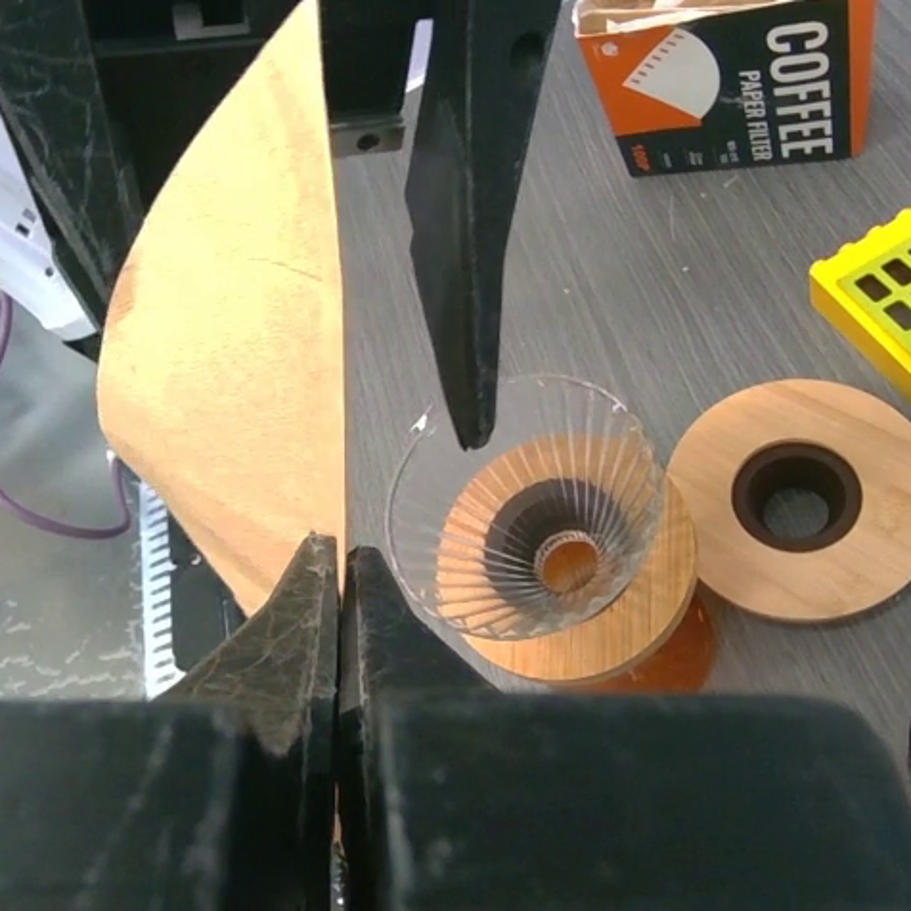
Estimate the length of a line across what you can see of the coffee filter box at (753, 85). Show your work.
Real size: about 14.3 cm
Opposite edges: (596, 85), (869, 85)
Size in the image = 869 - 596 = 273 px
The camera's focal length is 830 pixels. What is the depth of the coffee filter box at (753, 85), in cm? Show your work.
Distance from the camera = focal length * real size / size in the image = 830 * 14.3 / 273 = 43.5 cm
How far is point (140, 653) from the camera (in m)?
0.577
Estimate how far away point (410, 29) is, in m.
0.187
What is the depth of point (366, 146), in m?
0.214
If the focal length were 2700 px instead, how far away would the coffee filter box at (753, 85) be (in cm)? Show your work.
Distance from the camera = focal length * real size / size in the image = 2700 * 14.3 / 273 = 141.4 cm
